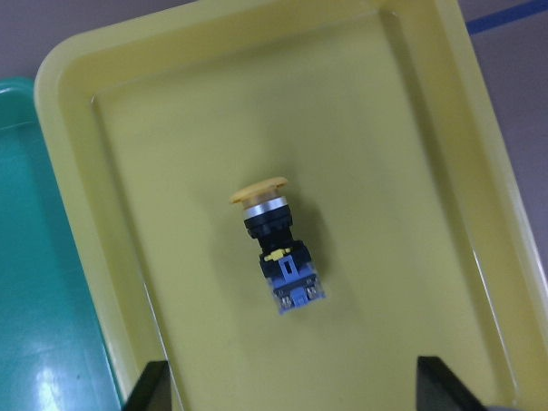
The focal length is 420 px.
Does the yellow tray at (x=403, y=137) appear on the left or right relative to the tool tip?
Right
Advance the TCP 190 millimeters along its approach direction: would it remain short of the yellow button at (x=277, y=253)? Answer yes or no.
No
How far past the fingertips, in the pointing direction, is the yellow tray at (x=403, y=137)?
~14.1 centimeters
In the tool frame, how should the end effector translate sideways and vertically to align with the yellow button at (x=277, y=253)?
0.2 centimeters to the left / 2.7 centimeters up
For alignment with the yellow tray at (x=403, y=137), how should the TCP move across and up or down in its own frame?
8.6 centimeters to the right / 9.8 centimeters up
